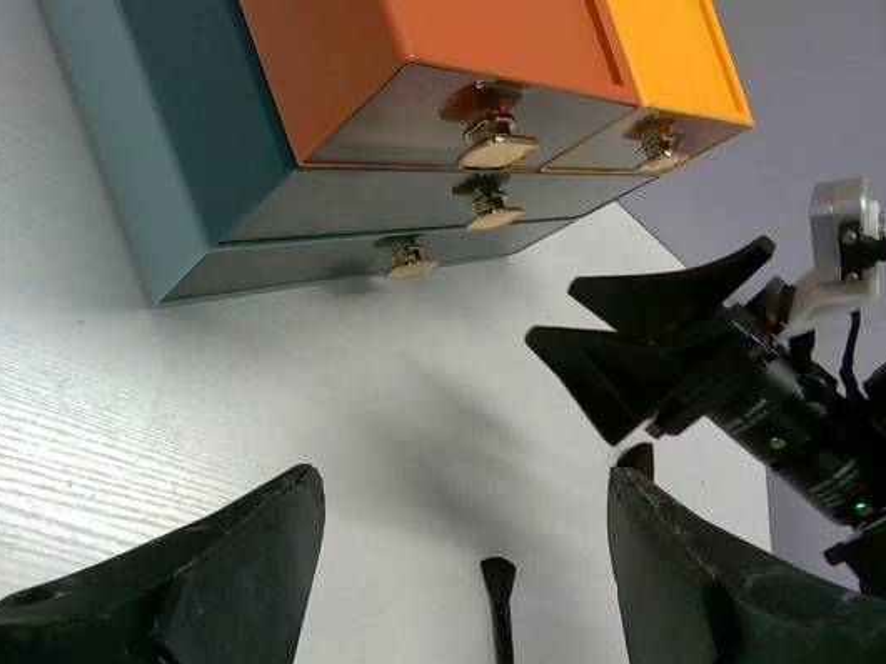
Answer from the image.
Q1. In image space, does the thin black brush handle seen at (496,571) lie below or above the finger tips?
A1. Below

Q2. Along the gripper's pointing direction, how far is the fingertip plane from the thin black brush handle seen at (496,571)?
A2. About 0.135 meters

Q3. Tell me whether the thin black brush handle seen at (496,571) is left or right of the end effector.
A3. Right

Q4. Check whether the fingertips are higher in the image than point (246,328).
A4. No

